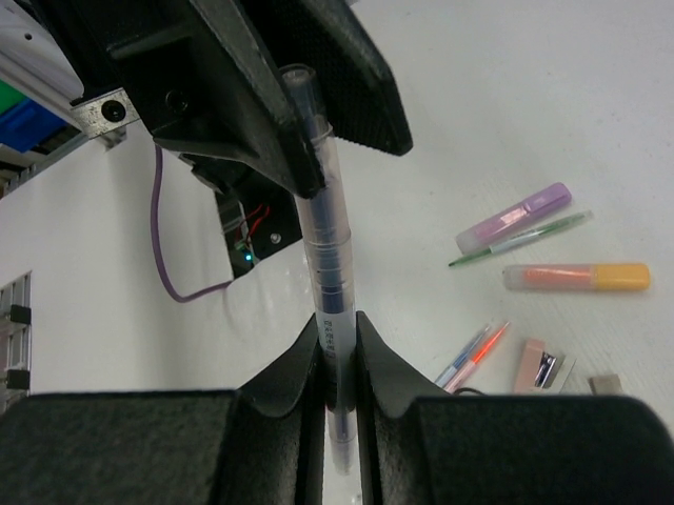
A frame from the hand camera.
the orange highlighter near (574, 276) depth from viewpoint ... 37.6cm
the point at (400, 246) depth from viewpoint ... 46.6cm
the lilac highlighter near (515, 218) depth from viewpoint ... 41.7cm
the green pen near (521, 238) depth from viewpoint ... 41.4cm
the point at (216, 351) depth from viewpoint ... 51.3cm
